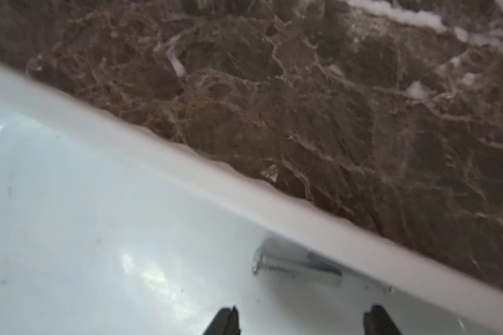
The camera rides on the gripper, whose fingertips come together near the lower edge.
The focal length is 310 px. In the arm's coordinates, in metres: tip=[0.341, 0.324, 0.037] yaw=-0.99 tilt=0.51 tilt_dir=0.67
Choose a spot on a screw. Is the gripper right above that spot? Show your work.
Screw: at (294, 268)
Spot straight below the gripper: (300, 297)
Gap right in the picture ≈ -0.002 m
Gap up in the picture ≈ 0.011 m
Picture right, in the arm's axes = (cos(yaw), sin(yaw)) = (cos(-0.99), sin(-0.99)) = (0.549, -0.836)
Picture up, in the arm's axes = (-sin(yaw), cos(yaw)) = (0.836, 0.549)
Move = gap right × picture right + gap up × picture up = -0.002 × (0.549, -0.836) + 0.011 × (0.836, 0.549) = (0.008, 0.008) m
Target = tip + move = (0.341, 0.324) + (0.008, 0.008) = (0.349, 0.332) m
Length of the move = √(0.008² + 0.008²) = 0.011 m
Lined up (within 0.02 m)? 0.011 < 0.02, so yes
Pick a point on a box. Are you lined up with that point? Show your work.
Box: at (30, 233)
Spot straight below the gripper: (300, 297)
Gap right in the picture ≈ -0.108 m
Gap up in the picture ≈ 0.022 m
Picture right, in the arm's axes = (cos(yaw), sin(yaw)) = (cos(-0.99), sin(-0.99)) = (0.549, -0.836)
Picture up, in the arm's axes = (-sin(yaw), cos(yaw)) = (0.836, 0.549)
Move = gap right × picture right + gap up × picture up = -0.108 × (0.549, -0.836) + 0.022 × (0.836, 0.549) = (-0.041, 0.102) m
Target = tip + move = (0.341, 0.324) + (-0.041, 0.102) = (0.300, 0.426) m
Length of the move = √((-0.041)² + 0.102²) = 0.110 m
Lined up (within 0.02 m)? 0.110 ≥ 0.02, so no
